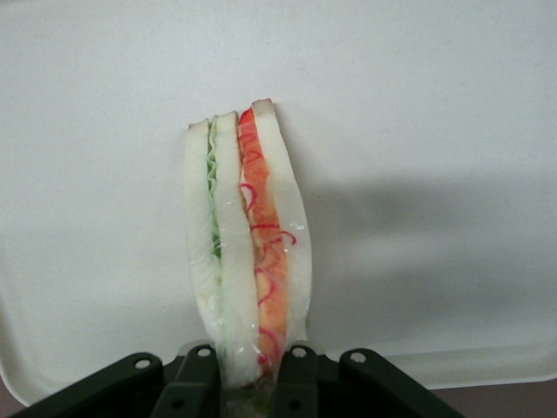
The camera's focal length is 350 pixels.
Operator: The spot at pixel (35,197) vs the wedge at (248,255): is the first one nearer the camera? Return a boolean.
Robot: false
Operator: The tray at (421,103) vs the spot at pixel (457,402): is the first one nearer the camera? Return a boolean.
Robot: true
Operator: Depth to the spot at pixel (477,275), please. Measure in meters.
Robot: Estimated at 0.209 meters.
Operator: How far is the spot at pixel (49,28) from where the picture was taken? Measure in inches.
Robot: I'd say 7.7 inches.
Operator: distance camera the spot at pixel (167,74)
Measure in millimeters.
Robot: Close to 197 millimeters.
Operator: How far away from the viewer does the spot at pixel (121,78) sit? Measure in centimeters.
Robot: It's 19.9 centimeters away.
